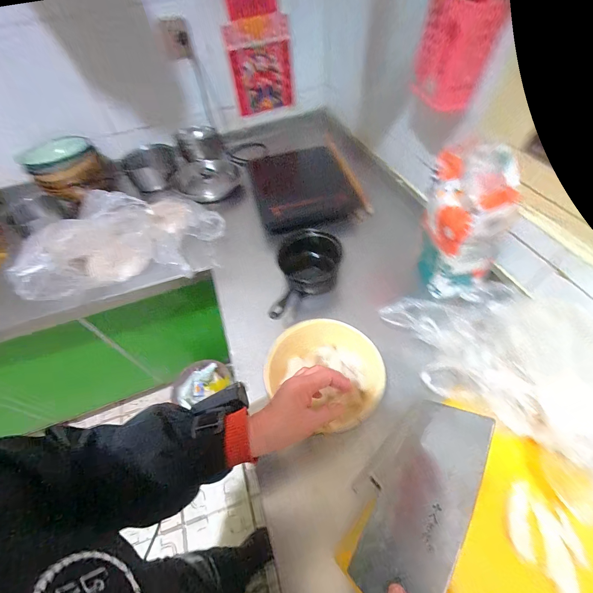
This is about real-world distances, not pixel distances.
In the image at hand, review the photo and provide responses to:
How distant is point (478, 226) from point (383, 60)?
0.677m

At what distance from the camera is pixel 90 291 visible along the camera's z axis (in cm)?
70.6

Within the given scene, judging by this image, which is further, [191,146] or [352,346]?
[191,146]

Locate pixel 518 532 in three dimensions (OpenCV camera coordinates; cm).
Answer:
(29.7, 31.5, 37.9)

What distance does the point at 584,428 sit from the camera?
1.218ft

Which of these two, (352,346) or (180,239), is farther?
(180,239)

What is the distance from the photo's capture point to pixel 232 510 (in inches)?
40.05

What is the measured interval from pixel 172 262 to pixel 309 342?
443 millimetres

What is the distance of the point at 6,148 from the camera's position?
2.985 ft

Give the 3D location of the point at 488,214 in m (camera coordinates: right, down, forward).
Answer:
(0.291, -0.125, 0.429)

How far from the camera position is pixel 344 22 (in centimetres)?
88.9

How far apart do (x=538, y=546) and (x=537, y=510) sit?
4.0 cm

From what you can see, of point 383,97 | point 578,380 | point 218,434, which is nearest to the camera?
point 218,434

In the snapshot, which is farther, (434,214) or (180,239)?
(180,239)

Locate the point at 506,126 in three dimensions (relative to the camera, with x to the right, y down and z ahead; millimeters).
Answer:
(364, -295, 491)

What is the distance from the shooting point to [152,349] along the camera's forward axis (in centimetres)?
102.2

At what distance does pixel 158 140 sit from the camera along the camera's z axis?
995 millimetres

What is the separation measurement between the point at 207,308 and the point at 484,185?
32.37 inches

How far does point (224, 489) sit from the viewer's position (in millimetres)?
1056

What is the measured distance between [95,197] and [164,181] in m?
0.247

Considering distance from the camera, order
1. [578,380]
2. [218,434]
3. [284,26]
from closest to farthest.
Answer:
[218,434]
[578,380]
[284,26]

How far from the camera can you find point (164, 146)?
39.70 inches

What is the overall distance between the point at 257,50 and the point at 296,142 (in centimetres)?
37.7
